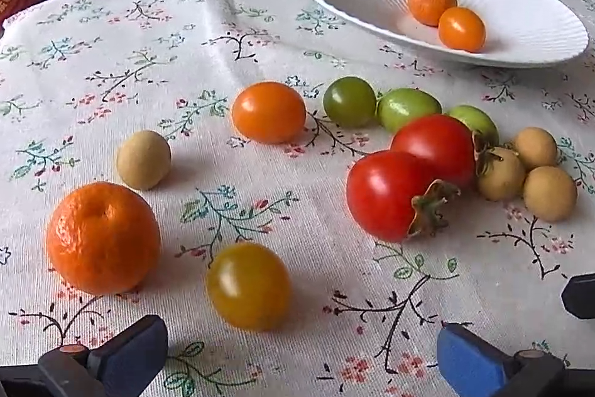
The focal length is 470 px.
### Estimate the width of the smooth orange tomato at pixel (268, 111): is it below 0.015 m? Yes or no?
No.

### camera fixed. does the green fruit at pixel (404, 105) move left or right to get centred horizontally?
Left.

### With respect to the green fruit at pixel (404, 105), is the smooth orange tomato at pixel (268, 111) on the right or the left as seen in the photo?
Left.

